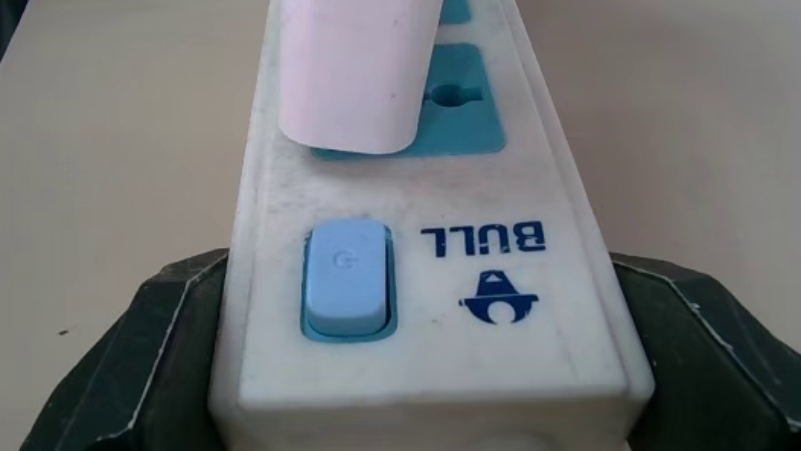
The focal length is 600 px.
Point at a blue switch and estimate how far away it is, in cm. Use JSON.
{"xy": [344, 278], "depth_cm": 7.9}
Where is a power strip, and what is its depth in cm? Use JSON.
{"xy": [419, 307], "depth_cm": 7.9}
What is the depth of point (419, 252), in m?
0.085
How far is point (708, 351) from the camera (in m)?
0.066
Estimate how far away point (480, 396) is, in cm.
7.1
